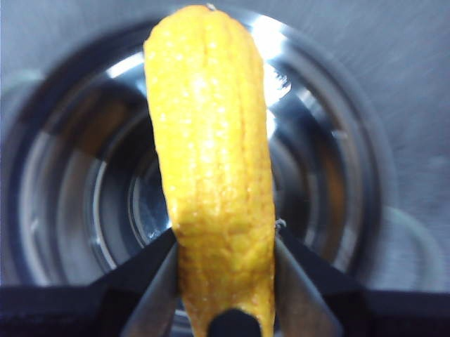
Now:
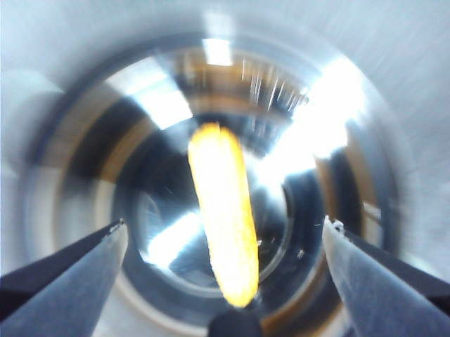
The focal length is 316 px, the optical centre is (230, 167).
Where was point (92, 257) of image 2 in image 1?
on the gripper
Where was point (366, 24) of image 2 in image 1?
out of view
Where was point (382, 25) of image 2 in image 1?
out of view
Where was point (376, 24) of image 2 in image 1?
out of view
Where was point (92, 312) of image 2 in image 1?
on the gripper
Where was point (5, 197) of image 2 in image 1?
out of view
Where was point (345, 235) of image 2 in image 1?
on the gripper
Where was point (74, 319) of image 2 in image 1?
on the gripper
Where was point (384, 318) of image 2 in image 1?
on the gripper
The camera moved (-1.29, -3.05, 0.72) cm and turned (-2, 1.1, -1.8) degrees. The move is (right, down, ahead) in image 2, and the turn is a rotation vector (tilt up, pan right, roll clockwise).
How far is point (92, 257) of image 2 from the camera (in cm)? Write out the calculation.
Same point in image 1: it moves with the camera, so can't triangulate
Estimated depth ~ 9.8 cm
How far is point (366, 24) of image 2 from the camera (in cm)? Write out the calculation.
Same point in image 1: out of view, so can't triangulate
Estimated depth ~ 34.6 cm
